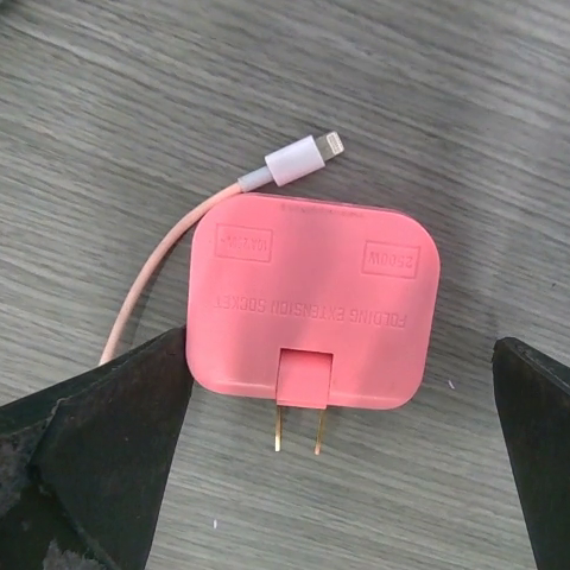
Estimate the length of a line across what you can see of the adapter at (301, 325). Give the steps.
Real size ≈ 6.5 cm
Edge pixels: (188, 312), (428, 341)
Apparent size = sqrt((428 - 188)^2 + (341 - 312)^2) = 242 px
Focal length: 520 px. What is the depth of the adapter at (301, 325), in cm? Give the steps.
Distance = focal length * real size / apparent size = 520 * 6.5 / 242 = 14.0 cm
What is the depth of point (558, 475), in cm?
10.2
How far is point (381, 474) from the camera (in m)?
0.17
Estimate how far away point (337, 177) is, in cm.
14.5
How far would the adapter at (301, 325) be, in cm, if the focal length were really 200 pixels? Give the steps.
Distance = focal length * real size / apparent size = 200 * 6.5 / 242 = 5.4 cm
